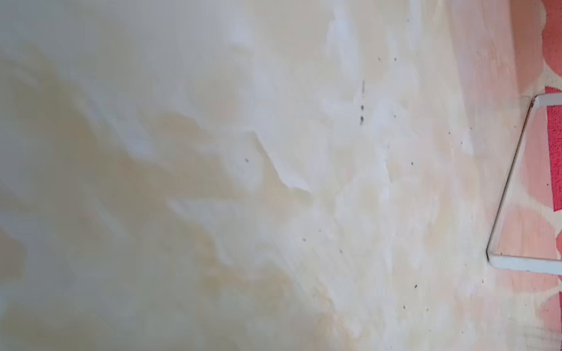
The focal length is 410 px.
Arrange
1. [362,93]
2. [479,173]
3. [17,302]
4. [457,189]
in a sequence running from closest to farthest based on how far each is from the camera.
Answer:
[17,302] < [362,93] < [457,189] < [479,173]

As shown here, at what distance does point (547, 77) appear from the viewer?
0.44 m

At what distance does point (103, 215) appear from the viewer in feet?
0.27

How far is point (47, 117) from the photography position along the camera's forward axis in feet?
0.25

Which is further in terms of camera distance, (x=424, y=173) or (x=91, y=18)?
(x=424, y=173)

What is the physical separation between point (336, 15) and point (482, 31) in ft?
0.54

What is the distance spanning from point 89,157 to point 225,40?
40mm

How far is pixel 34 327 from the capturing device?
72 mm

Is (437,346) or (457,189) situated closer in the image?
(437,346)

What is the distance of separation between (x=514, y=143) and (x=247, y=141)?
295mm

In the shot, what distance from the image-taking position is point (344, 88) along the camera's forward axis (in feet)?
0.46

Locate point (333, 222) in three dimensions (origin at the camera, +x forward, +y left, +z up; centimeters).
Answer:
(13.2, -1.8, -1.4)

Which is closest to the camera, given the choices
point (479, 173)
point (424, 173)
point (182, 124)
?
point (182, 124)

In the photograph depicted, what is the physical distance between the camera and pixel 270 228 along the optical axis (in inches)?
4.37

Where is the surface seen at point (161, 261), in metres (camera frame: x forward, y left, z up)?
(0.088, 0.023, -0.017)

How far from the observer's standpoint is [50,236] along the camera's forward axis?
2.94 inches

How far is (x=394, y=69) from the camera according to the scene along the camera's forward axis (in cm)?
16.5

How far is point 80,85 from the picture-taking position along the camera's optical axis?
0.262 feet

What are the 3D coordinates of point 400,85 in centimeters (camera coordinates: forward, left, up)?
(16.8, -5.0, 3.4)

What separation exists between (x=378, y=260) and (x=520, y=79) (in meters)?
0.27

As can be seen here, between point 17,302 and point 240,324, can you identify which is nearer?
point 17,302

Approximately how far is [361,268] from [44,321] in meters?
0.10

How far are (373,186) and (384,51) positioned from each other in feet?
0.16
